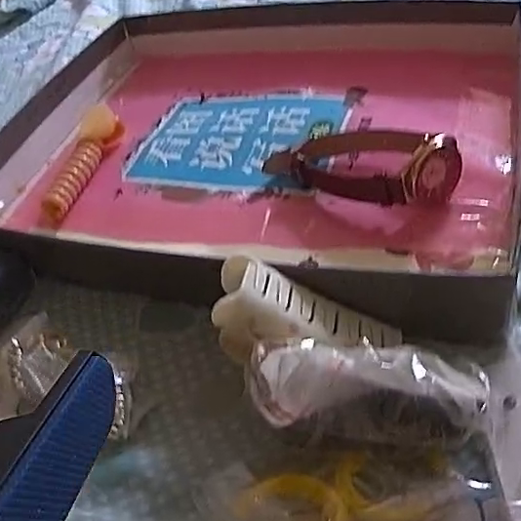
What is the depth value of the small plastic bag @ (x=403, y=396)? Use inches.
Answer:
approximately 6.9 in
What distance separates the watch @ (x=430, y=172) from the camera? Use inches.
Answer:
approximately 10.6 in
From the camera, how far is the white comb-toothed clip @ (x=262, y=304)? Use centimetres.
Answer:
approximately 19.6 cm
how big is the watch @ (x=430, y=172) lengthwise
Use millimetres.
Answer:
approximately 100 mm
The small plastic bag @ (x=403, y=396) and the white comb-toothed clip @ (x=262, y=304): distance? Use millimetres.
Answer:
approximately 55 mm
